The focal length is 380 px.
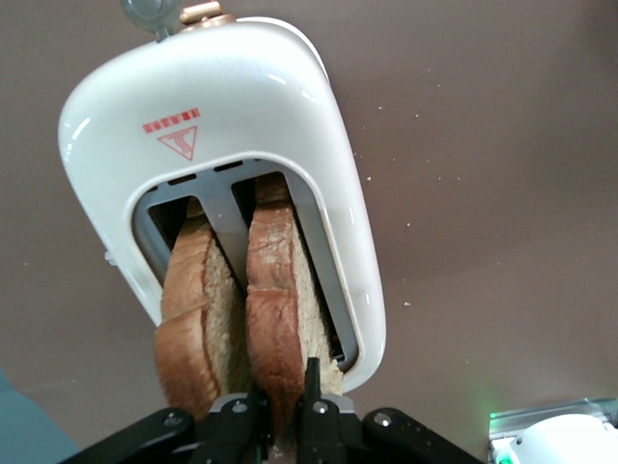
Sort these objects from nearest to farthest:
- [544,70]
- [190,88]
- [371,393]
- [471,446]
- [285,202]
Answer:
[190,88] < [285,202] < [544,70] < [371,393] < [471,446]

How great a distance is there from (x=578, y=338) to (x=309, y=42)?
47.0cm

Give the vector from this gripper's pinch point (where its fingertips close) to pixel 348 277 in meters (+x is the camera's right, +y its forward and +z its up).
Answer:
(0.029, 0.030, 0.041)

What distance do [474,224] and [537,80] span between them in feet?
0.447

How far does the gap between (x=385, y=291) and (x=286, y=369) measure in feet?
0.962

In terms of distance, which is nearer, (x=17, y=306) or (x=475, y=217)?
(x=475, y=217)

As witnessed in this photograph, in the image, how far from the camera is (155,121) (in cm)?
14.9

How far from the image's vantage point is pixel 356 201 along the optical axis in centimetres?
18.2

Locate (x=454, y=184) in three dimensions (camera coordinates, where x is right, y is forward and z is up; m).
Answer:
(0.133, 0.349, 0.048)

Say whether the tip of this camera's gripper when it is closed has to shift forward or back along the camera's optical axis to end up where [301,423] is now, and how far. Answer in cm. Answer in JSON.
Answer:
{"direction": "back", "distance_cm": 5.5}

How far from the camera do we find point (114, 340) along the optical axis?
0.424 m

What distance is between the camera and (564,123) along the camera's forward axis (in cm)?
32.5

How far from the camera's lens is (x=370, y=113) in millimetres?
313

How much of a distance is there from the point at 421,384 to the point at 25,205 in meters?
0.487

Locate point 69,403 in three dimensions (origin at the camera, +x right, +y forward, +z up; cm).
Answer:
(-31.2, 47.5, -21.5)

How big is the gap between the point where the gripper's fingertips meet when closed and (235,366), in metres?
0.024

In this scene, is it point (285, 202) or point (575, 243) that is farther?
point (575, 243)

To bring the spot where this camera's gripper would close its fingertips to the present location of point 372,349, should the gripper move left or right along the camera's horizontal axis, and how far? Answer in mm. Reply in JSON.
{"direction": "right", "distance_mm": 46}

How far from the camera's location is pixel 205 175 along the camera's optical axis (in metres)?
0.167

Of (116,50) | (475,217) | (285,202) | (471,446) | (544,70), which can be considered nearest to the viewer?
(285,202)

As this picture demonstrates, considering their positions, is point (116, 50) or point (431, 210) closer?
point (116, 50)

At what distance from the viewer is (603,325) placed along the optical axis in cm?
45.3

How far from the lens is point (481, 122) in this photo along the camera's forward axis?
32.1cm

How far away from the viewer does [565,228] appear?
1.247 ft

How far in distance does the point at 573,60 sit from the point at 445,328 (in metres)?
0.293

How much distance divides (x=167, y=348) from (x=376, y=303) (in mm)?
115

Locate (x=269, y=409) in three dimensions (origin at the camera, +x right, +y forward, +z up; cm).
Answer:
(-1.5, 13.4, -6.2)
